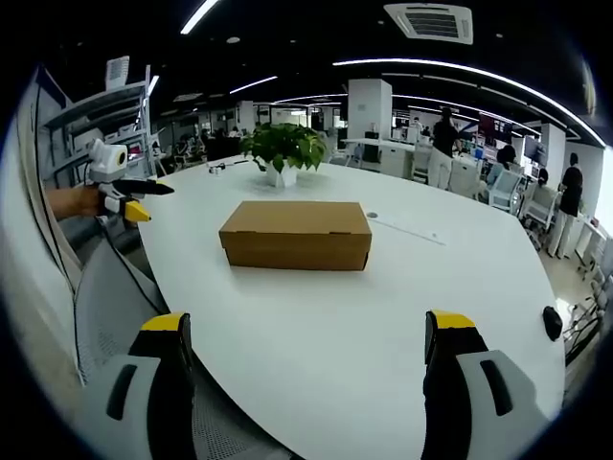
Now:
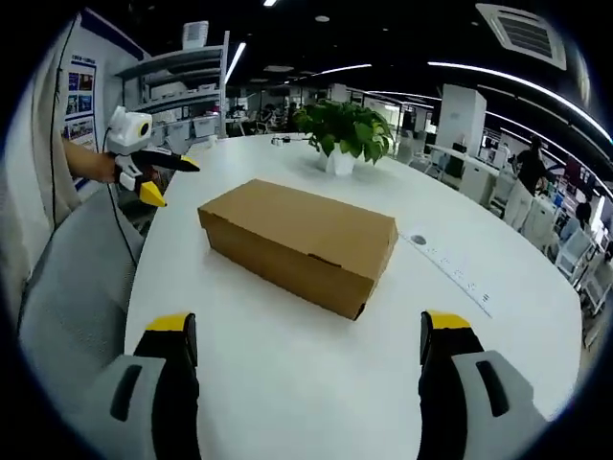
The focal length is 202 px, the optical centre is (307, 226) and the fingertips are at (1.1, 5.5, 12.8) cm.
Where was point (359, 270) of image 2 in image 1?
[361, 232]
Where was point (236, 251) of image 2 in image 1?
[261, 256]
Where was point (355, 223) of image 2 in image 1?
[339, 211]
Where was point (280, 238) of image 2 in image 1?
[303, 231]
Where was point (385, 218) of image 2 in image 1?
[352, 203]
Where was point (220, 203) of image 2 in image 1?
[235, 222]
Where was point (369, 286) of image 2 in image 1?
[369, 239]
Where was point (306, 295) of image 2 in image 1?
[320, 267]
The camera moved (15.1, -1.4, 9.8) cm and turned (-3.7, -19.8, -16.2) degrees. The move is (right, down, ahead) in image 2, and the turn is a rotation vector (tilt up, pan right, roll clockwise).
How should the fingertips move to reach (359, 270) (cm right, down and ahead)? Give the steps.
Same point in image 1: (361, 232)
Lens distortion: small
Without the rotation = (361, 232) rotated by (3.7, 19.8, 16.2) degrees = (443, 247)
Disparity in x = 443 - 359 = 84 px
Pixels from centre = 443 - 307 = 136 px
Depth = (focal length * move right - pixels from centre * move ahead) / disparity = (202 * 15.1 - 136 * 9.8) / 84 = (3050.2 - 1332.8) / 84 = 1717.4 / 84 = 20.4 cm
Right of the camera ~ 5.5 cm
Down from the camera ~ 4.7 cm
From the fingertips = (right, down, depth) - fingertips = (5.5, 4.7, 20.4) - (1.1, 5.5, 12.8) = (4.4, -0.8, 7.6) cm
Between the fingers? no
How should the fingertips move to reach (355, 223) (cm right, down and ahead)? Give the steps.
Same point in image 1: (339, 211)
Lens distortion: small
Without the rotation = (339, 211) rotated by (3.7, 19.8, 16.2) degrees = (423, 217)
Disparity in x = 423 - 355 = 68 px
Pixels from centre = 423 - 307 = 116 px
Depth = (focal length * move right - pixels from centre * move ahead) / disparity = (202 * 15.1 - 116 * 9.8) / 68 = (3050.2 - 1136.8) / 68 = 1913.4 / 68 = 28.1 cm
Right of the camera = (x - centre x) * depth / focal length = (355 - 307) * 28.1 / 202 = 6.7 cm
Down from the camera = (y - centre y) * depth / focal length = (223 - 226) * 28.1 / 202 = -0.4 cm
From the fingertips = (right, down, depth) - fingertips = (6.7, -0.4, 28.1) - (1.1, 5.5, 12.8) = (5.6, -5.9, 15.3) cm
Between the fingers? no
